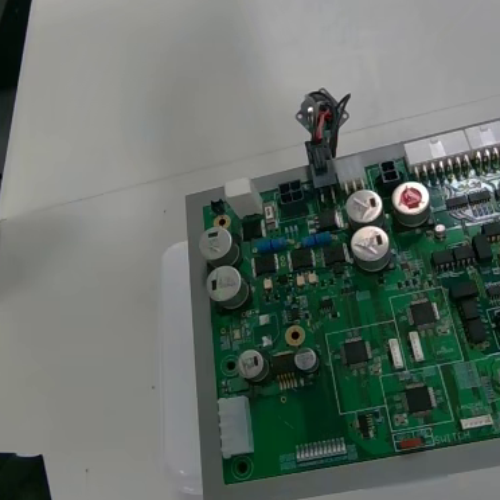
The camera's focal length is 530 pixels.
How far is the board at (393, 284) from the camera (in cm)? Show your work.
Actual size ≈ 13.6 cm
Edge pixels: (371, 166), (424, 450)
Size in the image = √((424 − 371)² + (450 − 166)²) = 289 px
Depth = focal length × actual size ÷ size in the image = 530 × 13.6 ÷ 289 = 24.9 cm
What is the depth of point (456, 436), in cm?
21.9
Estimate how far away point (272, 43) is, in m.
0.546
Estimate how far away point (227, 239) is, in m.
0.268
